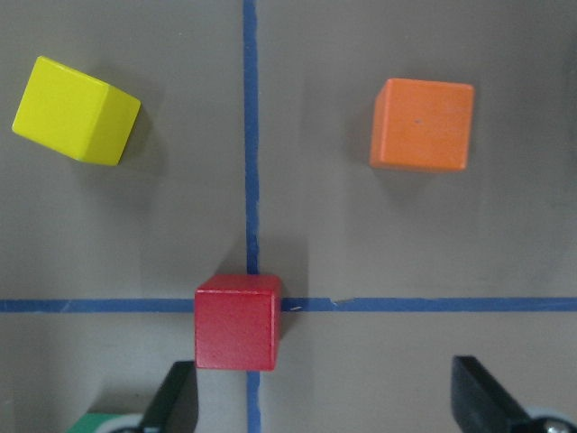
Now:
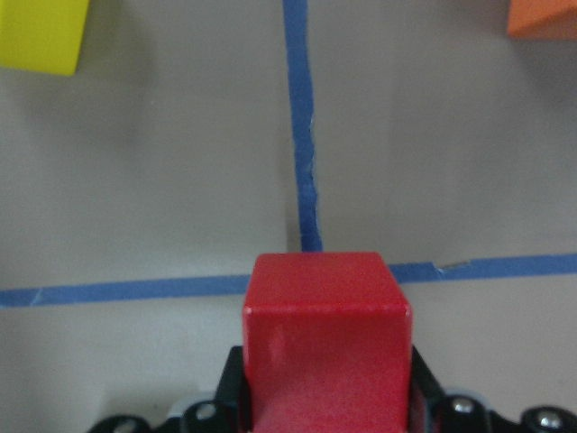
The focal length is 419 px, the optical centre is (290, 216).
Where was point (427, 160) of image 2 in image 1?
[326, 232]
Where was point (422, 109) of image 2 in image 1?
[323, 202]
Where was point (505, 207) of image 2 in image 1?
[373, 264]
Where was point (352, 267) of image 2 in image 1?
[268, 289]
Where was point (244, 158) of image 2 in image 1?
[215, 223]
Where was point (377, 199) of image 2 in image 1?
[295, 255]
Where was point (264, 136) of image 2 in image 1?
[228, 211]
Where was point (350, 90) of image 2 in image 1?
[281, 188]
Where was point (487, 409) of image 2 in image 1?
on the gripper
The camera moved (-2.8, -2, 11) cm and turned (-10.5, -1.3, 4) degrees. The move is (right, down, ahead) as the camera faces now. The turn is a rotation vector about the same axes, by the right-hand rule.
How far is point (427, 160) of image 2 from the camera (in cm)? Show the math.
Match in image 1: (326, 232)
Lens distortion: small
Corrected for the turn = (326, 232) rotated by (10.5, 1.3, -4) degrees = (334, 152)
Disparity in x = 334 - 427 = -93 px
Pixels from centre = 334 - 290 = 44 px
Depth = (focal length * move right - pixels from centre * move ahead) / disparity = (419 * (-2.8) - 44 * 11) / (-93) = (-1173.2 - 484) / (-93) = -1657.2 / (-93) = 17.8 cm
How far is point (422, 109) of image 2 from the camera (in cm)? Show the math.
Match in image 1: (323, 202)
Lens distortion: small
Corrected for the turn = (323, 202) rotated by (10.5, 1.3, -4) degrees = (330, 121)
Disparity in x = 330 - 422 = -92 px
Pixels from centre = 330 - 290 = 40 px
Depth = (focal length * move right - pixels from centre * move ahead) / disparity = (419 * (-2.8) - 40 * 11) / (-92) = (-1173.2 - 440) / (-92) = -1613.2 / (-92) = 17.5 cm
